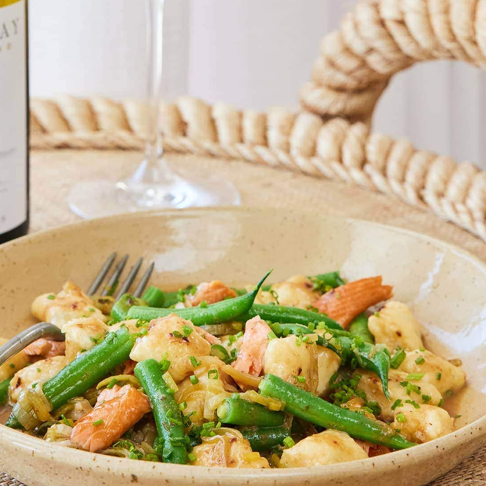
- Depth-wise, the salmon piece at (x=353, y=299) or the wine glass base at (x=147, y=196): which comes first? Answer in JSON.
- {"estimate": "salmon piece"}
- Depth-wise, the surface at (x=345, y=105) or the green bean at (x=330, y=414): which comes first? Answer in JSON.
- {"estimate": "green bean at (x=330, y=414)"}
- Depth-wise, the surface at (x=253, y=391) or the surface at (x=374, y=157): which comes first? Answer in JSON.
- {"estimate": "surface at (x=253, y=391)"}
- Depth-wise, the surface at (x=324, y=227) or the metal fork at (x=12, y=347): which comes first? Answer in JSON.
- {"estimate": "metal fork at (x=12, y=347)"}
